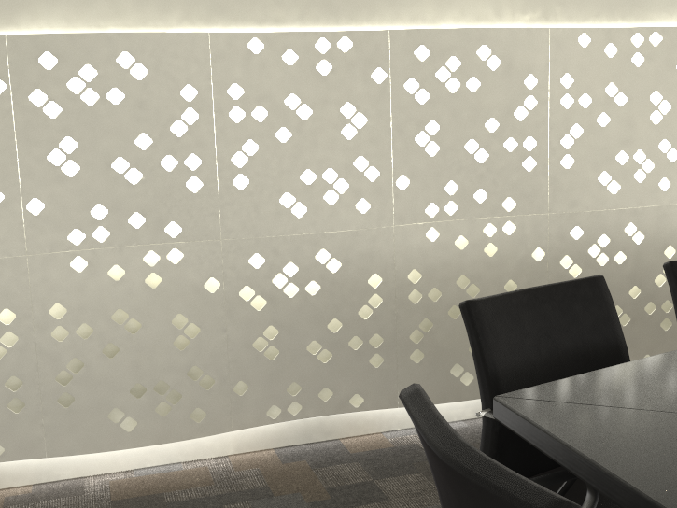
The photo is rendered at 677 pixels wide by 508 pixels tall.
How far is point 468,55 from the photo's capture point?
9.21 ft

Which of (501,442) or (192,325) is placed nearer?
(501,442)

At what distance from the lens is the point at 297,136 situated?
2.69 m

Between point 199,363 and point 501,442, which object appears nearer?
point 501,442

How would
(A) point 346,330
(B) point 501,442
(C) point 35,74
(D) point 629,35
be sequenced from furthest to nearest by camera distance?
(D) point 629,35
(A) point 346,330
(C) point 35,74
(B) point 501,442

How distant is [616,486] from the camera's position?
3.66 ft

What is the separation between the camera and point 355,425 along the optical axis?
2.97m

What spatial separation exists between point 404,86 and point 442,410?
1.18 m

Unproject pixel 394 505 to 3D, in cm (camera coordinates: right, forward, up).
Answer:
(16, 245, -74)

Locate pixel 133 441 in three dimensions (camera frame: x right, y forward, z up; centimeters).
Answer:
(-66, 265, -60)

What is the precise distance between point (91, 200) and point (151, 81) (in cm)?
41

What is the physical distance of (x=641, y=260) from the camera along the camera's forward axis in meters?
3.15

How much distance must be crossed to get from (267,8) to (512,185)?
1.05 m

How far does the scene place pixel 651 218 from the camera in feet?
10.3

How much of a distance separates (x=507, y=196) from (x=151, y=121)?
50.0 inches

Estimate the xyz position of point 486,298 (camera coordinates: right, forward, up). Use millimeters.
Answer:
(311, 1746, -93)

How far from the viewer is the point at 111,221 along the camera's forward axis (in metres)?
2.56

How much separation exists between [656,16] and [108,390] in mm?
2364

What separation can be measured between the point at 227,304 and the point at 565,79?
146 centimetres

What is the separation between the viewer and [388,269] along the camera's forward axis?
2853mm

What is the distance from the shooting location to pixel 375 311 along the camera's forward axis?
9.39 feet

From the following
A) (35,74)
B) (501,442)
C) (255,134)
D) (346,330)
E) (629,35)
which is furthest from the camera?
(629,35)

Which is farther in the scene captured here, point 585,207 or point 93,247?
point 585,207
